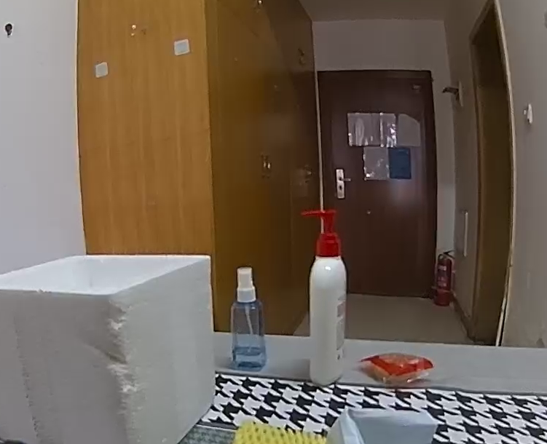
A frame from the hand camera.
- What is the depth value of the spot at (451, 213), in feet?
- 12.4 ft
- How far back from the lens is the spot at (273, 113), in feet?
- 8.1 ft
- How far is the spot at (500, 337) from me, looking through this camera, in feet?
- 6.6 ft
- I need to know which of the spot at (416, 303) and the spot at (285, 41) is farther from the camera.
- the spot at (416, 303)
